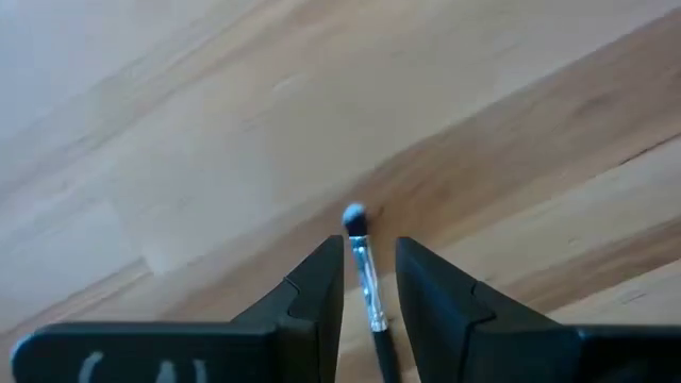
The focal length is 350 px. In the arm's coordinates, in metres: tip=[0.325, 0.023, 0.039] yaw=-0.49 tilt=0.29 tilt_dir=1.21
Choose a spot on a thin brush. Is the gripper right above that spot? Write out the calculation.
Thin brush: at (355, 222)
Where the gripper would land: (370, 235)
Error right in the image ≈ -0.006 m
Error up in the image ≈ 0.006 m
Image right, in the arm's axes = (cos(yaw), sin(yaw)) = (cos(-0.49), sin(-0.49)) = (0.882, -0.471)
Image up, in the arm's axes = (-sin(yaw), cos(yaw)) = (0.471, 0.882)
Move = error right × image right + error up × image up = -0.006 × (0.882, -0.471) + 0.006 × (0.471, 0.882) = (-0.002, 0.008) m
Goal = tip + move = (0.325, 0.023) + (-0.002, 0.008) = (0.323, 0.031) m
Length of the move = √((-0.002)² + 0.008²) = 0.008 m
Lined up (within 0.02 m)? 0.008 < 0.02, so yes
